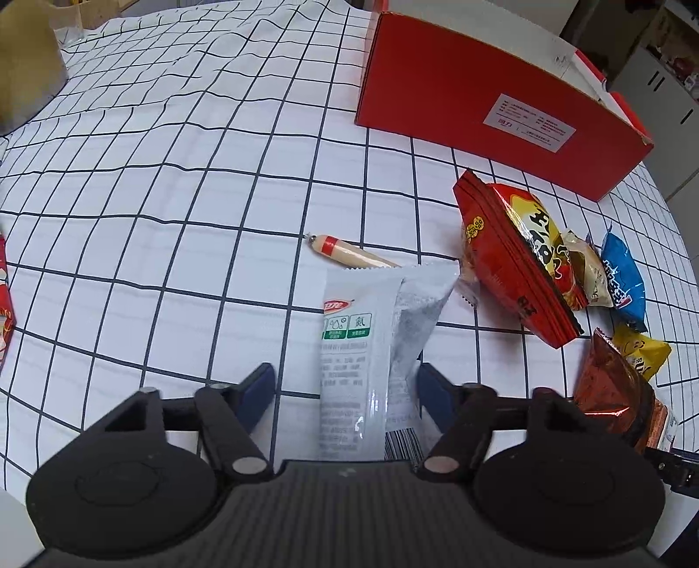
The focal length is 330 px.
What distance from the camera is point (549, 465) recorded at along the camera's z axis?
2.03 inches

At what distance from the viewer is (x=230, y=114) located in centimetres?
23.9

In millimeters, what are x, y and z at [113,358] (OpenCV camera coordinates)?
(-134, 39, 152)

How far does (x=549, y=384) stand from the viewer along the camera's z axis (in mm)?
187

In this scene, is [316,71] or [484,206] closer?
[484,206]

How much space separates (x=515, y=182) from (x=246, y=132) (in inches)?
9.42

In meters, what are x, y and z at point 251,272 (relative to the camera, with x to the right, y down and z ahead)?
(-0.055, -0.011, 0.187)

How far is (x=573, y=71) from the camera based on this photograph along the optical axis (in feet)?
0.937

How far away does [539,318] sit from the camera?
151 mm

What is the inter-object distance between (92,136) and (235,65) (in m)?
0.165

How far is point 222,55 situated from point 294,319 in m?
0.319

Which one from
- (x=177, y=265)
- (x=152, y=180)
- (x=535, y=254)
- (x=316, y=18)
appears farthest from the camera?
(x=316, y=18)

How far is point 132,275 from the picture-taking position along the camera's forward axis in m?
0.173

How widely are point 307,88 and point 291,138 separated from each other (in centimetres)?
8.2

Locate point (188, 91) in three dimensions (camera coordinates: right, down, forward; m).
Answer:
(-0.151, -0.193, 0.247)

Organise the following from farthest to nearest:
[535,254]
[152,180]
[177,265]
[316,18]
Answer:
[316,18], [152,180], [177,265], [535,254]

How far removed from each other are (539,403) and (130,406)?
0.121m

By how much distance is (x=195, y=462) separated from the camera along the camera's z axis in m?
0.056

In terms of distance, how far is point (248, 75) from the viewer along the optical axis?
268 millimetres

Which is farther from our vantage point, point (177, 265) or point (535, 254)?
point (177, 265)

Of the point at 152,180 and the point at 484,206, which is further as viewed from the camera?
the point at 152,180

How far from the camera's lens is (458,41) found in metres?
0.162

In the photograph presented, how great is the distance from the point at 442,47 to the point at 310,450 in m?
0.262
